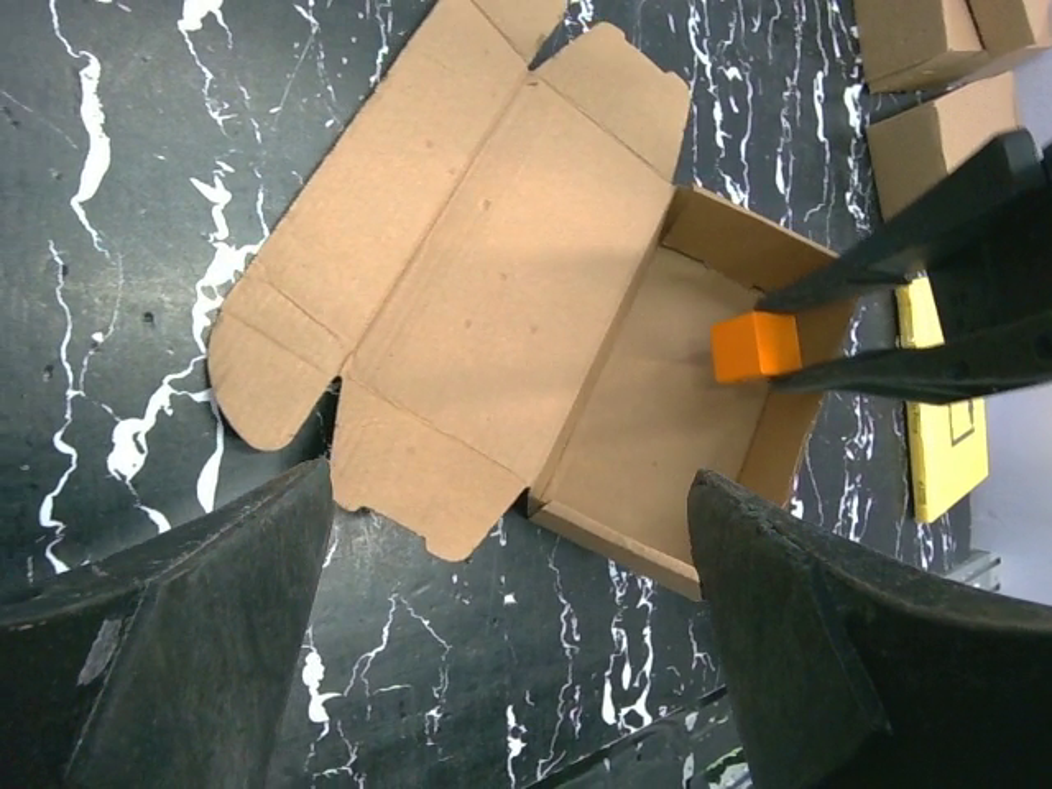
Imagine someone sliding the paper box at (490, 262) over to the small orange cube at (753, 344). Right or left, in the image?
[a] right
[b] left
[a] right
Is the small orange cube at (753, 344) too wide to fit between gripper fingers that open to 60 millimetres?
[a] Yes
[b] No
[b] No
